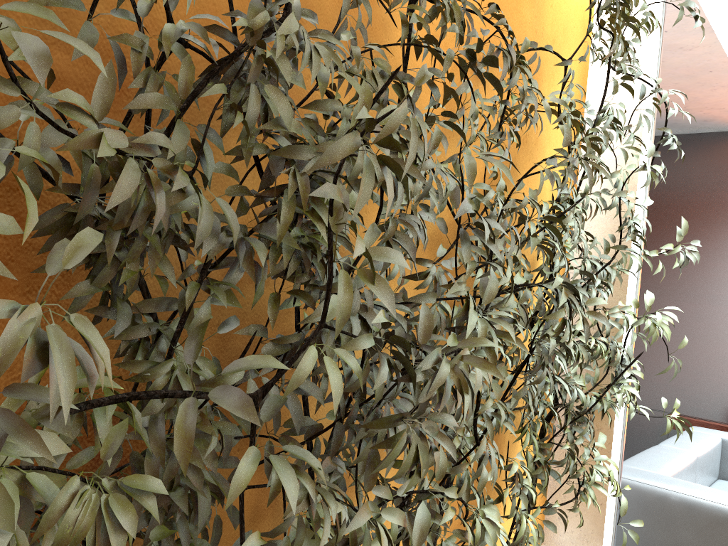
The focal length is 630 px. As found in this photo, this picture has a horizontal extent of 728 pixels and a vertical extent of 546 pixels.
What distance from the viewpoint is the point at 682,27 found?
343 cm

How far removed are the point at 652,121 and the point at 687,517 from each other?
1727mm

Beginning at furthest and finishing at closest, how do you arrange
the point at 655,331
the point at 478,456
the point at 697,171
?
the point at 697,171 > the point at 655,331 > the point at 478,456

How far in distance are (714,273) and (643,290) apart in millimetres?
579

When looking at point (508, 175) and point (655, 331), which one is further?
point (655, 331)

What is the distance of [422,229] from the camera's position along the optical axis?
5.04 feet

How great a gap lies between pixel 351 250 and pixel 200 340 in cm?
42

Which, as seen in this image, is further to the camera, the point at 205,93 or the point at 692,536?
the point at 692,536

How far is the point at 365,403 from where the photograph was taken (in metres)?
1.23

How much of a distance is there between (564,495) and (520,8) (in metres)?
1.95

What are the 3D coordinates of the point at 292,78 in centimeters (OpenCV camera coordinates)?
(-11, -31, 99)

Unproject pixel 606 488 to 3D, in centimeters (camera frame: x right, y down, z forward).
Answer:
(99, 87, 256)

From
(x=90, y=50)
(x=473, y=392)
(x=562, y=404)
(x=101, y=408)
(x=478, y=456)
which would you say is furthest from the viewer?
(x=562, y=404)

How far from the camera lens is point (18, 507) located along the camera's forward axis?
0.62 metres

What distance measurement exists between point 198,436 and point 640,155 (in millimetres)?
2226

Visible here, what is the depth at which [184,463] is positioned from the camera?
2.15ft

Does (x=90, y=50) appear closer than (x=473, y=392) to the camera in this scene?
Yes

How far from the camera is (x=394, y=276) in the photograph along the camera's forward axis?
4.75 feet

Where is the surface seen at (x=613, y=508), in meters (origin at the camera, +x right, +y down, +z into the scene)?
(1.04, 0.98, 2.63)

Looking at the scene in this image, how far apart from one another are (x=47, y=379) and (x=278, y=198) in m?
0.49

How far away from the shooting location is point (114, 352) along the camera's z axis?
1.12 m

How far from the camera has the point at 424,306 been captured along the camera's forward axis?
1022 millimetres

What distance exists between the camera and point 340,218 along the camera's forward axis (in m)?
0.82
